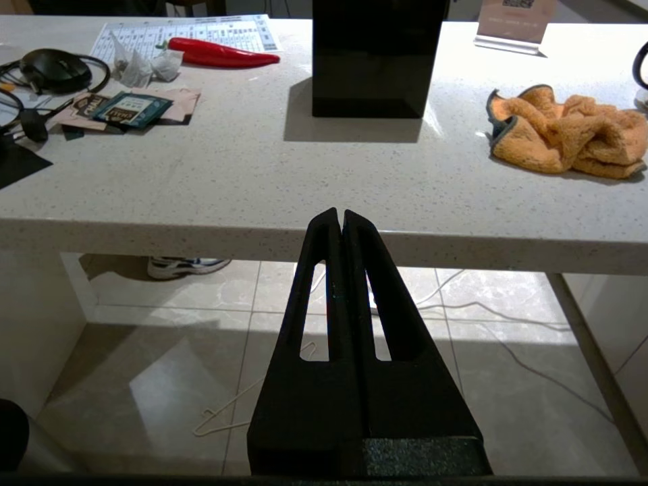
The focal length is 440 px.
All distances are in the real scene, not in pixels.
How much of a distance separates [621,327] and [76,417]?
1.563 m

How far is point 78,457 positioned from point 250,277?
2.554ft

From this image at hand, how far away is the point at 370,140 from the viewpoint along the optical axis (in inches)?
19.61

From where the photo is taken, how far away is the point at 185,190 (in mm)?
413

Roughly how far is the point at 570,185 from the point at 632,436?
3.688 ft

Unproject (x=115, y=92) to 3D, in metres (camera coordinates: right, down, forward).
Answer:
(-0.284, -0.205, 0.587)

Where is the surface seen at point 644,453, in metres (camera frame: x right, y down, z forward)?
(0.833, 0.548, 1.168)

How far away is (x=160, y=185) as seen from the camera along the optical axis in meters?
0.418

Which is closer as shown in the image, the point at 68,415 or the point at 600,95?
the point at 600,95

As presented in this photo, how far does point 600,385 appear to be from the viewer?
4.338 feet

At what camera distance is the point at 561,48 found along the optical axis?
737 mm

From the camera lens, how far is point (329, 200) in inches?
16.11

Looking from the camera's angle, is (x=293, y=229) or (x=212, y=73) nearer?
(x=293, y=229)

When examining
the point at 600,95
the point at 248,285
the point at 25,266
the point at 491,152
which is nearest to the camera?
the point at 491,152

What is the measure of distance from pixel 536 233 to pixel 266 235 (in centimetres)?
23.0

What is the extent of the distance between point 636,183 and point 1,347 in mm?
1340

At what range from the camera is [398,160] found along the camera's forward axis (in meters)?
0.466

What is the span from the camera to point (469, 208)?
1.331 feet

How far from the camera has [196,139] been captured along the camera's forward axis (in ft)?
1.610

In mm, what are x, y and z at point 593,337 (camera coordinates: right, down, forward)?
(857, 302, 1427)

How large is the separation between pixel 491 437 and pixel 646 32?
989 millimetres

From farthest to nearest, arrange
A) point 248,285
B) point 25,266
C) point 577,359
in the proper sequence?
1. point 248,285
2. point 577,359
3. point 25,266

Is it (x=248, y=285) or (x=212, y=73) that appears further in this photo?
(x=248, y=285)
